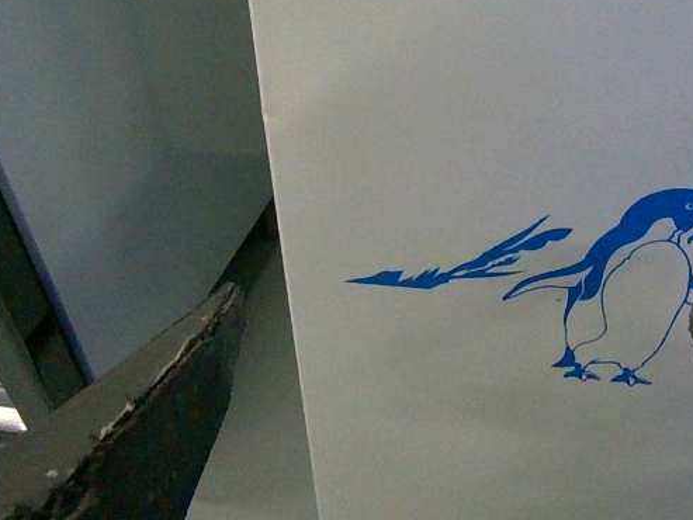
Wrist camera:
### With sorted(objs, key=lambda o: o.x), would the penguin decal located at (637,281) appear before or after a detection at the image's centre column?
after

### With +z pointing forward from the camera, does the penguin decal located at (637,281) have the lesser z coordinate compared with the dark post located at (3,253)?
yes

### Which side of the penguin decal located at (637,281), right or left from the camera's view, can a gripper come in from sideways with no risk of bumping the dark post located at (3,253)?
right

